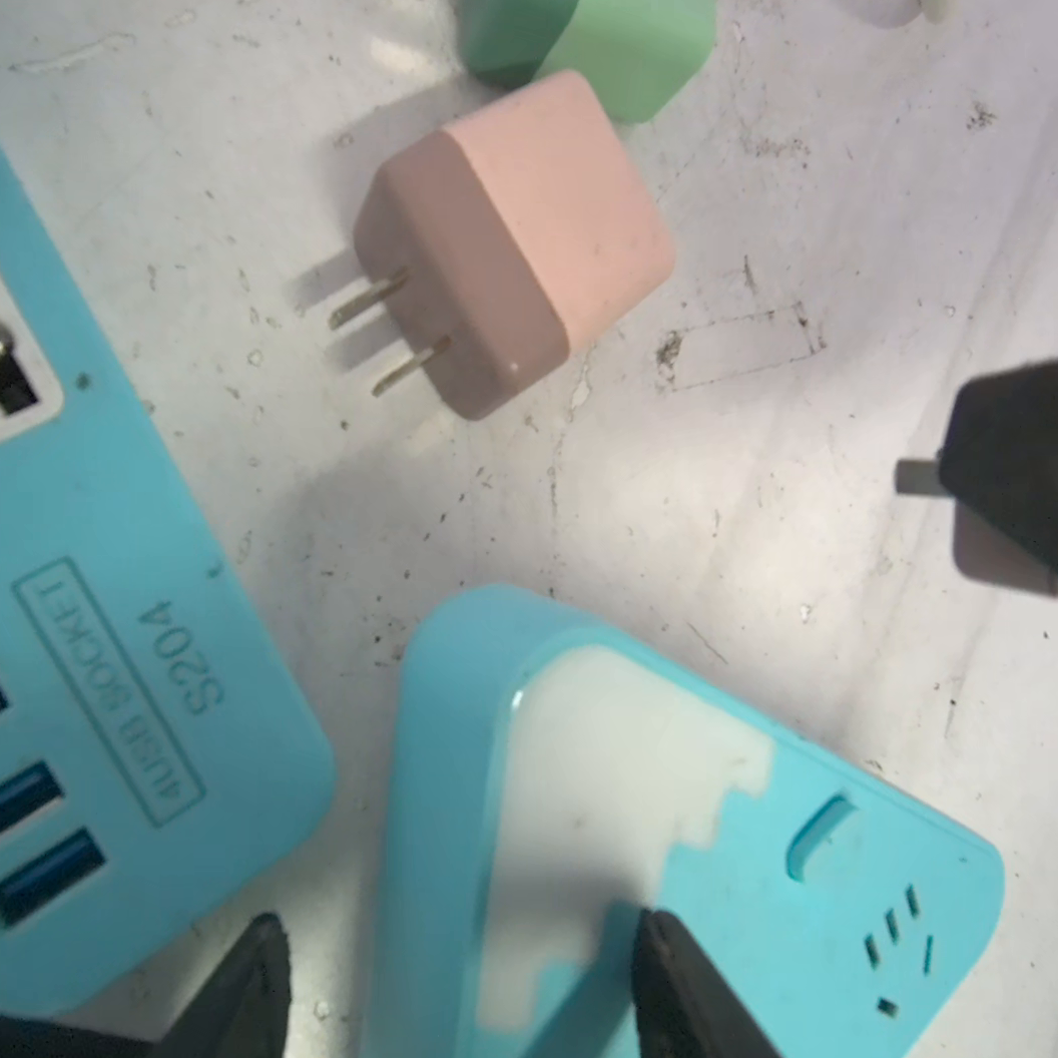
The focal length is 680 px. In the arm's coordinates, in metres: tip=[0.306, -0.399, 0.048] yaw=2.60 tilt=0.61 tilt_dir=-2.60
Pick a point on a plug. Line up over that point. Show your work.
Plug: at (512, 231)
Spot straight below the gripper: (461, 961)
Offset right in the picture ≈ 0.012 m
Offset up in the picture ≈ 0.104 m
Picture right, in the arm's axes = (cos(yaw), sin(yaw)) = (cos(2.60), sin(2.60)) = (-0.857, 0.516)
Picture up, in the arm's axes = (-sin(yaw), cos(yaw)) = (-0.516, -0.857)
Move = offset right · picture right + offset up · picture up = 0.012 · (-0.857, 0.516) + 0.104 · (-0.516, -0.857) = (-0.064, -0.083) m
New position = tip + move = (0.306, -0.399) + (-0.064, -0.083) = (0.242, -0.482) m
Distance to move = √((-0.064)² + (-0.083)²) = 0.105 m
Lined up before moving (within 0.02 m)? 0.105 ≥ 0.02, so no
